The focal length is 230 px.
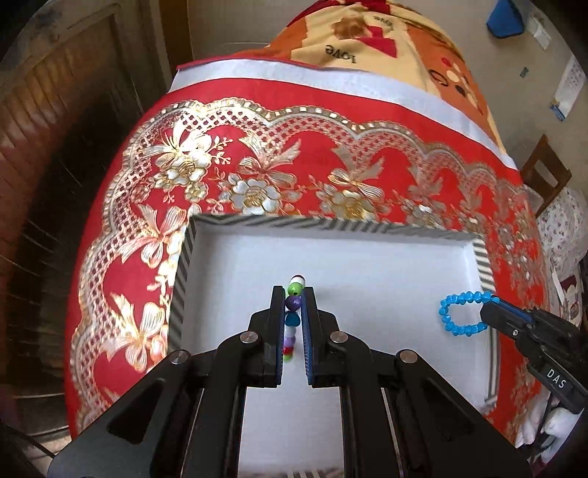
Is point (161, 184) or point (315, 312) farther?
point (161, 184)

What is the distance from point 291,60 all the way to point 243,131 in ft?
0.460

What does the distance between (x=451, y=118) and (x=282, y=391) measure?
0.440 meters

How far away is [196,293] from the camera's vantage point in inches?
6.90

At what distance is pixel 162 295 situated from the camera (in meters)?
0.181

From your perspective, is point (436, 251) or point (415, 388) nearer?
point (415, 388)

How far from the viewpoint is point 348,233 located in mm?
211

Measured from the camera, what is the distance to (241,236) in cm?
20.7

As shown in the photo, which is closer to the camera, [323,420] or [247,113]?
[323,420]

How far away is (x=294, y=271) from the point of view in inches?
7.99

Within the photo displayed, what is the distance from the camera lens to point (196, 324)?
0.167m

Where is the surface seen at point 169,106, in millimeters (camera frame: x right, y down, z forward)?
(-170, -188, 244)

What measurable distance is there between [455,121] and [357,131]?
20.4 centimetres

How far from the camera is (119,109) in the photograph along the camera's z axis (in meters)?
0.312

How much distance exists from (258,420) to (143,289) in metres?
0.159

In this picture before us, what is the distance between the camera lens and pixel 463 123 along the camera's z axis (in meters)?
0.268

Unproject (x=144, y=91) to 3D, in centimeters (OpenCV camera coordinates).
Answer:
(-34.6, -35.5, 36.6)

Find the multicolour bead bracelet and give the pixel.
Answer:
[294, 294]
